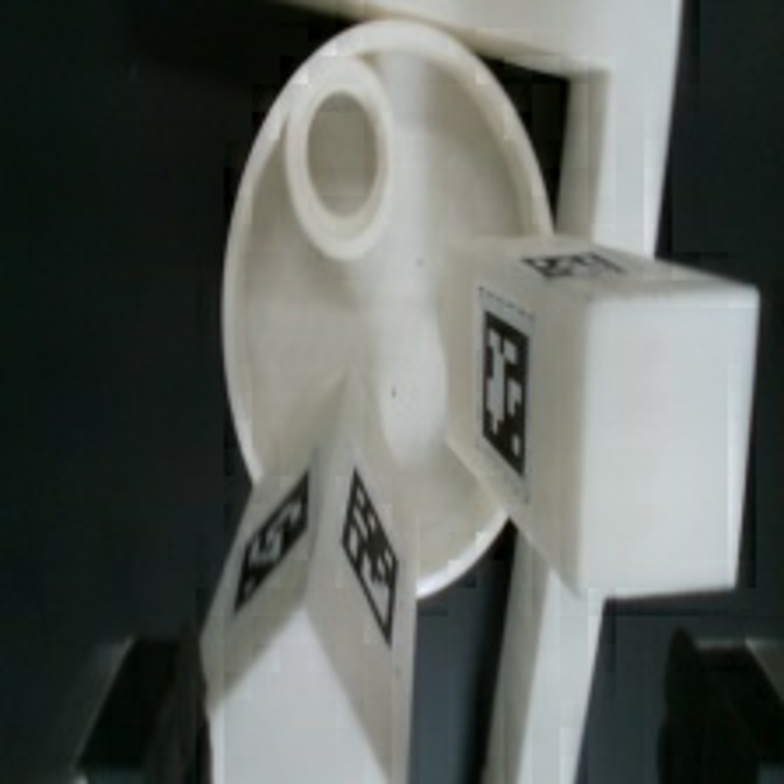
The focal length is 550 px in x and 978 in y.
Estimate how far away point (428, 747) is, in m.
0.22
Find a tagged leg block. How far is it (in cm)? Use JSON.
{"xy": [617, 421], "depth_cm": 10.7}
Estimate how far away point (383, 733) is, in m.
0.11
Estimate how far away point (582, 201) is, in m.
0.17
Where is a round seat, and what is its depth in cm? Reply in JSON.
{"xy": [351, 386], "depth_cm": 15.0}
